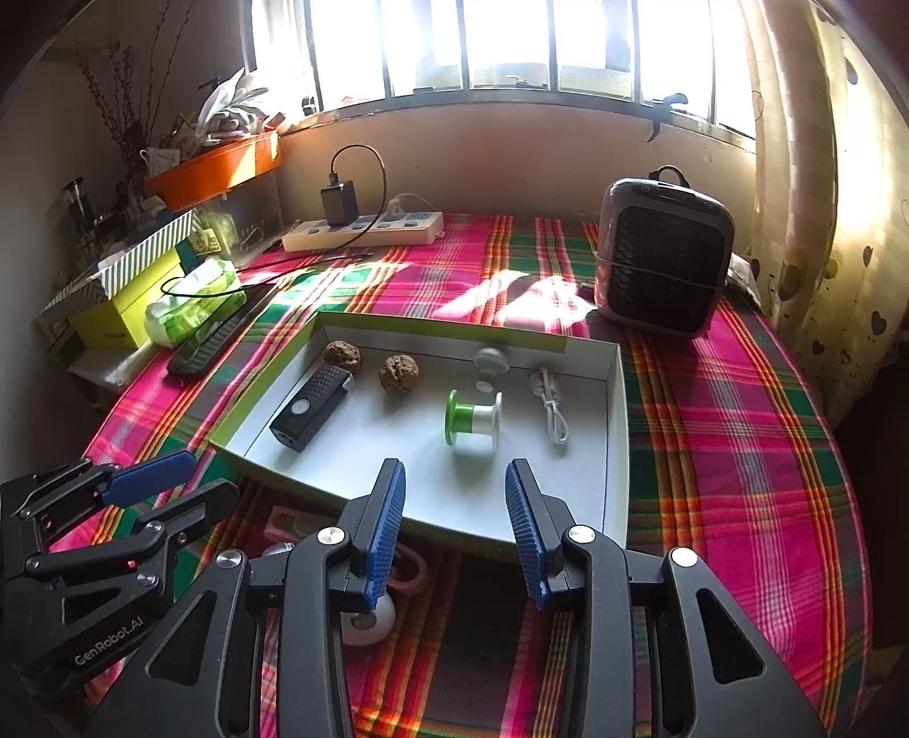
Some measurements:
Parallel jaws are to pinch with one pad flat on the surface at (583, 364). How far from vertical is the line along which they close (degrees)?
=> Roughly 87 deg.
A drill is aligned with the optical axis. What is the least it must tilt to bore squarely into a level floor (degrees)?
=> Roughly 47 deg.
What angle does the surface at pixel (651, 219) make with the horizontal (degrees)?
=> Roughly 84 deg.
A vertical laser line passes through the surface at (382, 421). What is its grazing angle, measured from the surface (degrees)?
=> Roughly 89 deg.
